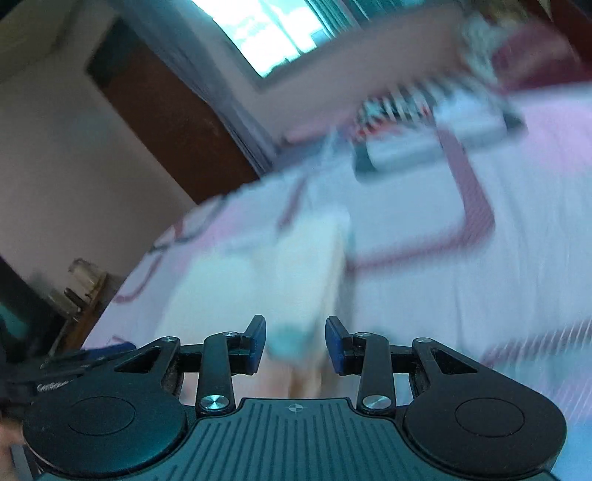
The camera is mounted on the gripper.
Point (266, 146) is at a depth of 183.3 cm.
The depth of point (354, 152) is 39.8 cm.
As far as I can tell, point (78, 137) is 157.6 cm from the camera.
